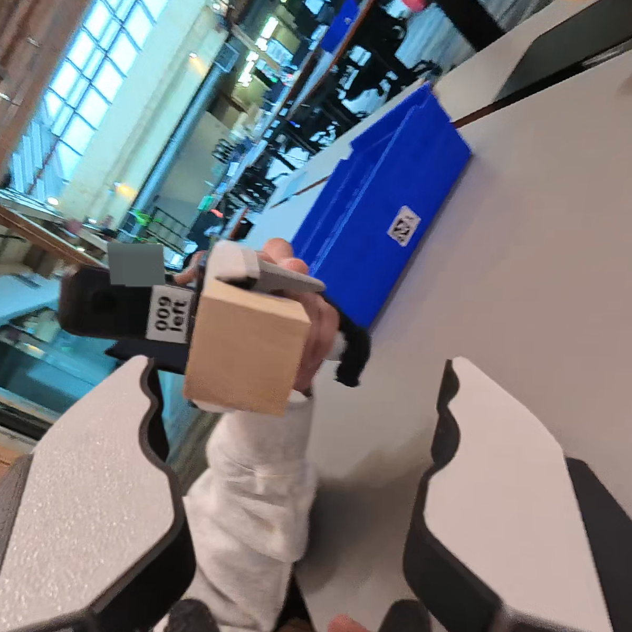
Along the camera's viewing axis, the spot at 179,606 is 5.4 centimetres out.
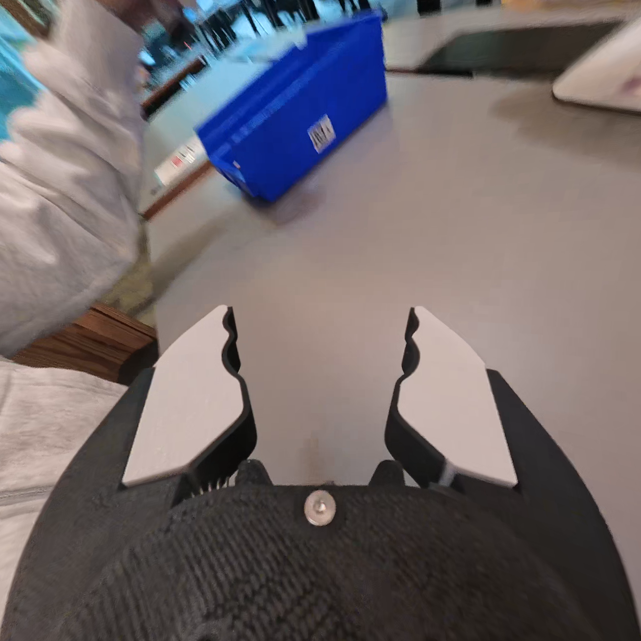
Along the camera's viewing axis, the spot at 240,567 is 4.3 centimetres out.
